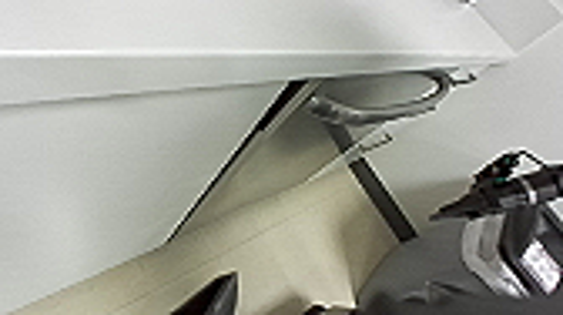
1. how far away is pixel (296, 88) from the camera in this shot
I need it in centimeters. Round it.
41 cm
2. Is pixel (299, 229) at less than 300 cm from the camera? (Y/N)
Y
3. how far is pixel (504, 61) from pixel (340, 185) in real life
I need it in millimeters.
870 mm
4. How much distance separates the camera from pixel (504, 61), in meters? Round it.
1.06 m
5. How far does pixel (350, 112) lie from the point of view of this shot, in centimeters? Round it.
46 cm
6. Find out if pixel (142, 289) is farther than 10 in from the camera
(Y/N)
Y
